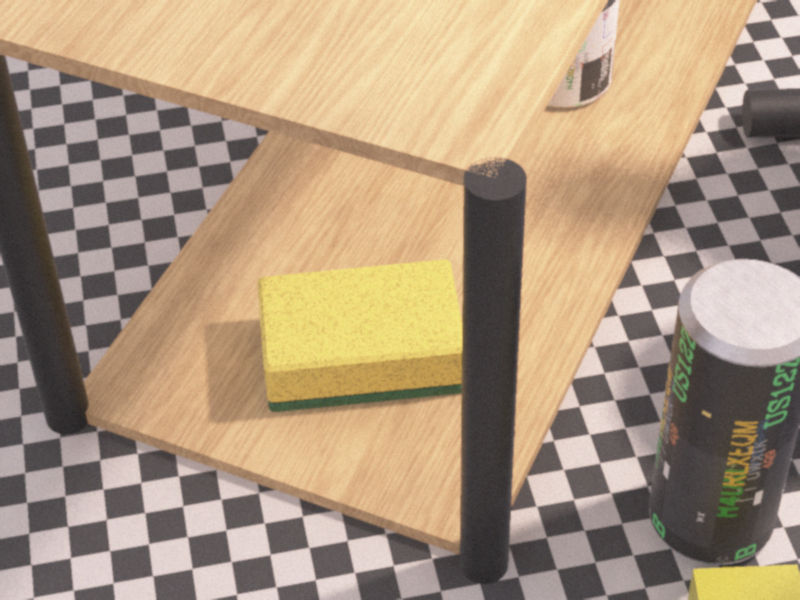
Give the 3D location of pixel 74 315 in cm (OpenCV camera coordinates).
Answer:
(-15.5, 0.7, 80.8)

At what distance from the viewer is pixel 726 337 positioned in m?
0.611

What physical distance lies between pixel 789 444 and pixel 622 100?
29.2 centimetres

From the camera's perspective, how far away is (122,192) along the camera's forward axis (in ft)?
2.842

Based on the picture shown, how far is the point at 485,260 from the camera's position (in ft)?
1.841

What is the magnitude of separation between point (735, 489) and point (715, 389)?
2.29 inches

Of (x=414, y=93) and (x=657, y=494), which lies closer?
(x=414, y=93)

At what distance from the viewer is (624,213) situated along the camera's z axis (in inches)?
32.97

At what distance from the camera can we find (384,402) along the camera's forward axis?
0.758 metres

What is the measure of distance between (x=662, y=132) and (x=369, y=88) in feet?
1.092

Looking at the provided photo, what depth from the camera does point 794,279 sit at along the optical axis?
2.068ft

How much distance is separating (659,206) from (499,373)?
276 mm

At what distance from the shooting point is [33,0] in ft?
2.025

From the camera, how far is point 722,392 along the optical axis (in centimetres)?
62.3

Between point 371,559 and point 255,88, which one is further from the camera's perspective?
point 371,559

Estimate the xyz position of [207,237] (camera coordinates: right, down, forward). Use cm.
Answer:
(-9.5, -3.1, 83.2)

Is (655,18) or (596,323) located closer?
(596,323)
